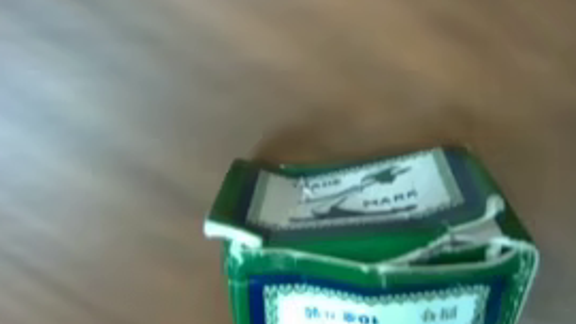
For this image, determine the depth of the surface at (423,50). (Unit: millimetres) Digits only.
91
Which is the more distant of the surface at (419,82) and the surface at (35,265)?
surface at (35,265)
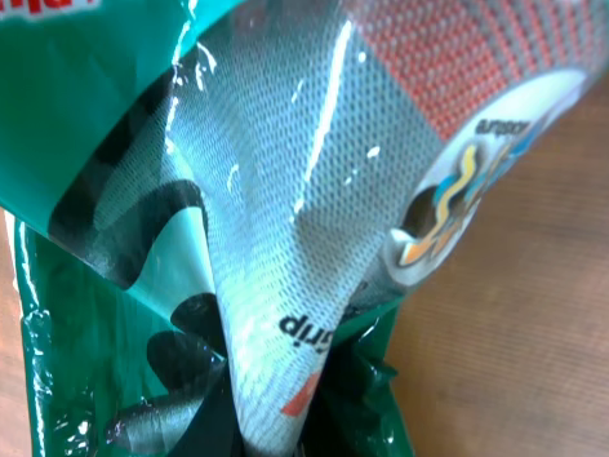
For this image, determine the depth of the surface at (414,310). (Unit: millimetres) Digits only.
150
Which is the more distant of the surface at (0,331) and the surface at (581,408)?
surface at (0,331)
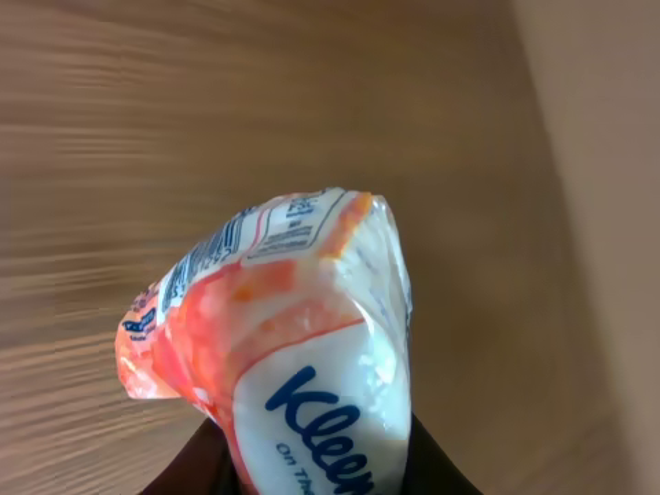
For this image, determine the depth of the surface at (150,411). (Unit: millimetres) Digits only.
154
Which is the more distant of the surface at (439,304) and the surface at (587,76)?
surface at (587,76)
